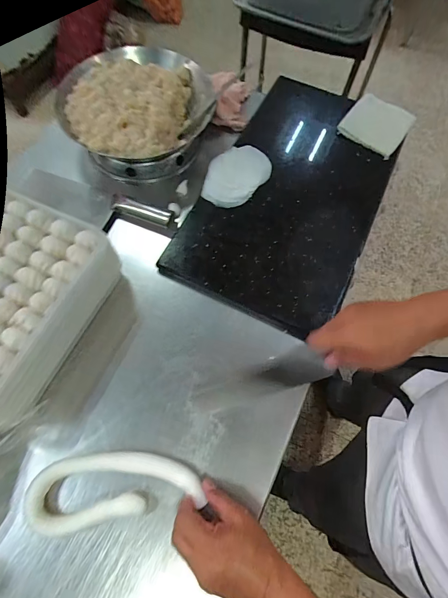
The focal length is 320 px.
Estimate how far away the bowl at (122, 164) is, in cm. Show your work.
Edges: (55, 110), (215, 110)
True size ≈ 32.3 cm
Apparent size = 215 − 55 = 160 px
Distance = focal length × true size / apparent size = 320 × 32.3 / 160 = 64.6 cm
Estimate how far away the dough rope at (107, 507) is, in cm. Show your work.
Edges: (23, 511), (199, 476)
True size ≈ 23.7 cm
Apparent size = √((199 − 23)² + (511 − 476)²) = 179 px
Distance = focal length × true size / apparent size = 320 × 23.7 / 179 = 42.4 cm
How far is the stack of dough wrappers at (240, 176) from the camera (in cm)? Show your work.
Edges: (259, 150), (208, 202)
True size ≈ 14.1 cm
Apparent size = √((259 − 208)² + (202 − 150)²) = 73 px
Distance = focal length × true size / apparent size = 320 × 14.1 / 73 = 61.8 cm
